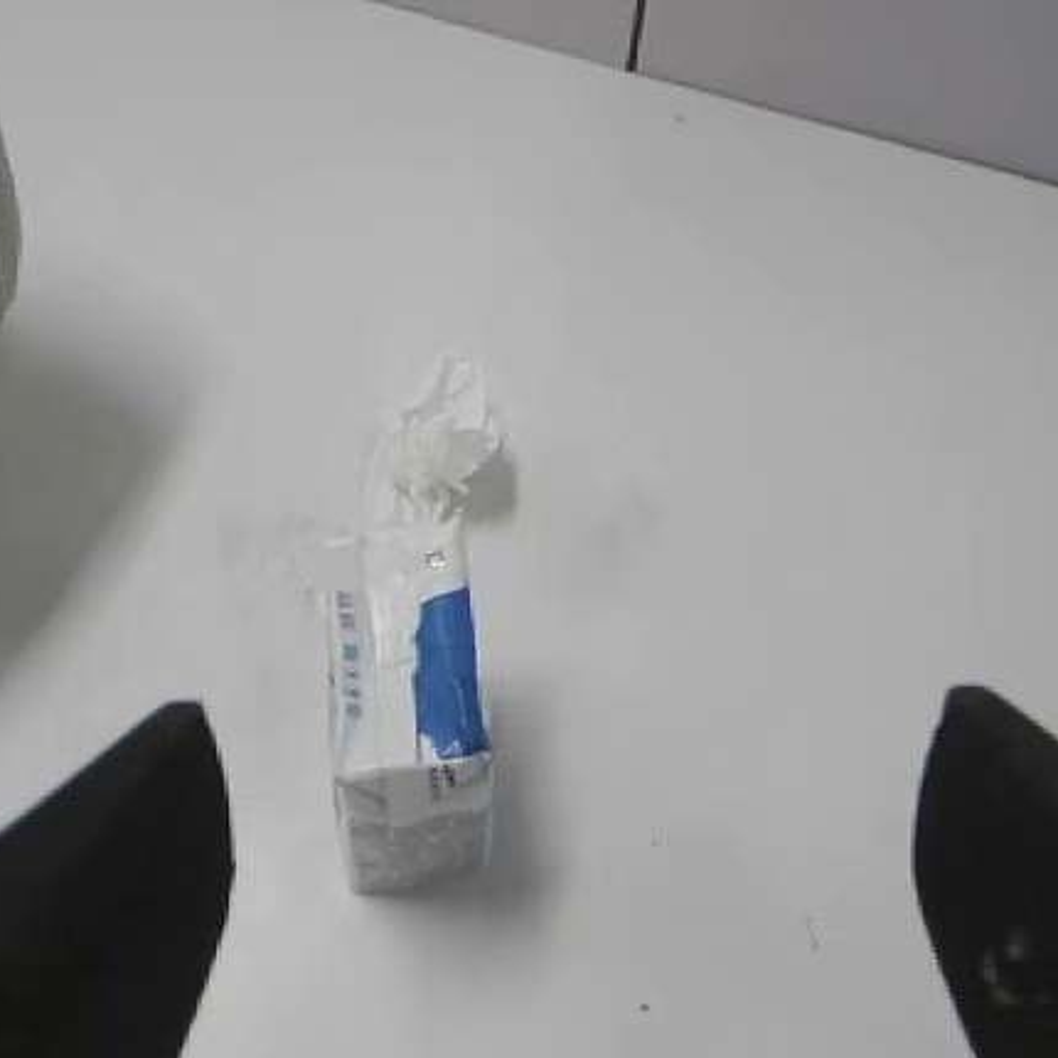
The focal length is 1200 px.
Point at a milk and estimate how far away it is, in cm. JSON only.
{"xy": [407, 724], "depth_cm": 26.6}
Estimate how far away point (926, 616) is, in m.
0.406
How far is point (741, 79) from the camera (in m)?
0.518
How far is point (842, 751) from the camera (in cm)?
38.0
